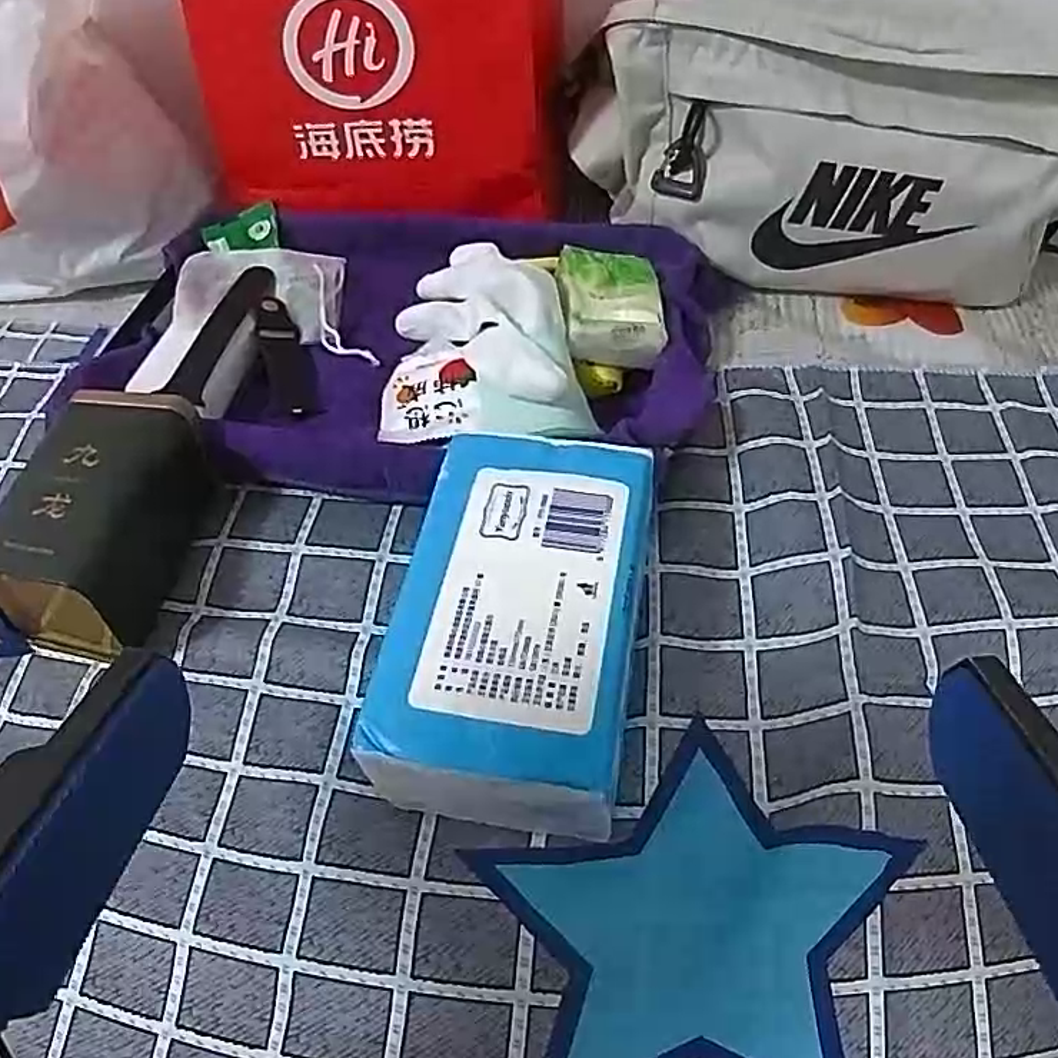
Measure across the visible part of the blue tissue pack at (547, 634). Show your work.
True size ≈ 9.0 cm
Opposite edges: (392, 612), (634, 647)
Size in the image = √((634 − 392)² + (647 − 612)²) = 245 px
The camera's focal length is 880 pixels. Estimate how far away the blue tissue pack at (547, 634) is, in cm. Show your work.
Depth = focal length × true size ÷ size in the image = 880 × 9.0 ÷ 245 = 32.3 cm
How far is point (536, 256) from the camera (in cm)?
56.3
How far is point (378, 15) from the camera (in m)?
0.481
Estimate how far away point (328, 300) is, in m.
0.524
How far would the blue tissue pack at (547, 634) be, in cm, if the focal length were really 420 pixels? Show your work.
Depth = focal length × true size ÷ size in the image = 420 × 9.0 ÷ 245 = 15.4 cm
